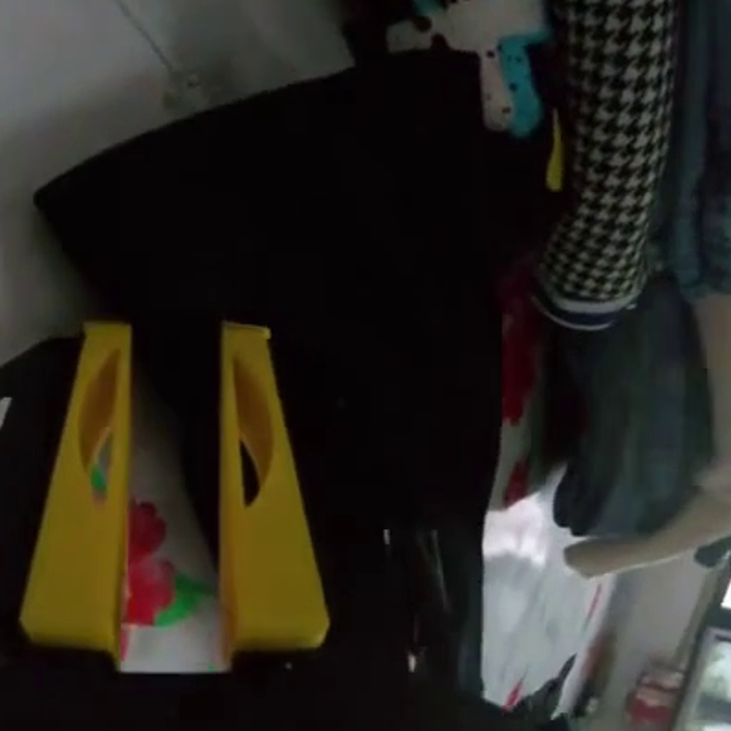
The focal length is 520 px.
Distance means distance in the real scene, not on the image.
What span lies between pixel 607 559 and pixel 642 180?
43.3 cm

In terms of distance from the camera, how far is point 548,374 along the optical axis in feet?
2.004

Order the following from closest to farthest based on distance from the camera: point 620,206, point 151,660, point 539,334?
point 151,660 → point 620,206 → point 539,334

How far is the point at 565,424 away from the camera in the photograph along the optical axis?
60.2cm

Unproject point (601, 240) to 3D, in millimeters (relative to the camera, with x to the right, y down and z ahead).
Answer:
(160, -76, 329)

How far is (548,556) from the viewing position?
77.6 centimetres

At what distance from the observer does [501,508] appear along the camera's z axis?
53.5 centimetres

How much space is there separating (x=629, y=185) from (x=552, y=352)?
0.317m

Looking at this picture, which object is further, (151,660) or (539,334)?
(539,334)

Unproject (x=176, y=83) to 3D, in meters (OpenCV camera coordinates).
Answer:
(-0.072, -0.117, 0.183)

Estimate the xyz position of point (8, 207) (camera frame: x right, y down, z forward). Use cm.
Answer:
(-11.2, -5.1, 13.3)

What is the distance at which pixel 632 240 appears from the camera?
0.321 m

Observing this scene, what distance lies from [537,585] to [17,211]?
2.689 ft

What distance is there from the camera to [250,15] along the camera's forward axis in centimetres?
21.2

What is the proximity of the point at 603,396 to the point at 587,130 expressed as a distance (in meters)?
0.299

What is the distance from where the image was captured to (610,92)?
254 mm

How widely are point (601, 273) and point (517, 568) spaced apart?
0.420 m

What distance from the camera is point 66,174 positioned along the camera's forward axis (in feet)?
0.474

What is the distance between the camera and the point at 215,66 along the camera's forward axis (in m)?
0.198

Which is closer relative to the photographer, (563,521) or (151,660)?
(151,660)

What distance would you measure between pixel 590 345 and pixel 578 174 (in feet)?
0.849

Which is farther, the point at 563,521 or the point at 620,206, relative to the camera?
the point at 563,521

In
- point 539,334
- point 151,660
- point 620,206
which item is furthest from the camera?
point 539,334
